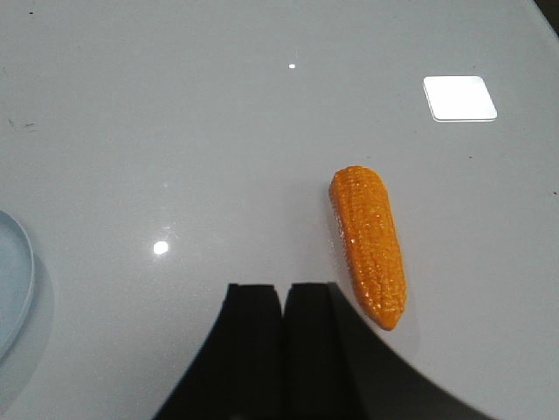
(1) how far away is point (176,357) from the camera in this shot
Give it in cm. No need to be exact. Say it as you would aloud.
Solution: thirty-one centimetres
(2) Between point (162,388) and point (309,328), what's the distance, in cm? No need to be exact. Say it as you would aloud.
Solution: twenty-four centimetres
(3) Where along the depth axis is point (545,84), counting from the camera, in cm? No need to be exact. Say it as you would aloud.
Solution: forty-nine centimetres
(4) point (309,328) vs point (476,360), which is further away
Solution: point (476,360)
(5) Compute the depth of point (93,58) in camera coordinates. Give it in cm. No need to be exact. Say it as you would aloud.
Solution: fifty-two centimetres
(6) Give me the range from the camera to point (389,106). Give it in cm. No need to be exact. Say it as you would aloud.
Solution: forty-seven centimetres
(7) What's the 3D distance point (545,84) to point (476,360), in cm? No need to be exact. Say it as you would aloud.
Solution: thirty-four centimetres
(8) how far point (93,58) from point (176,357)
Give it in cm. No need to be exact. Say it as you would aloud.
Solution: thirty-eight centimetres
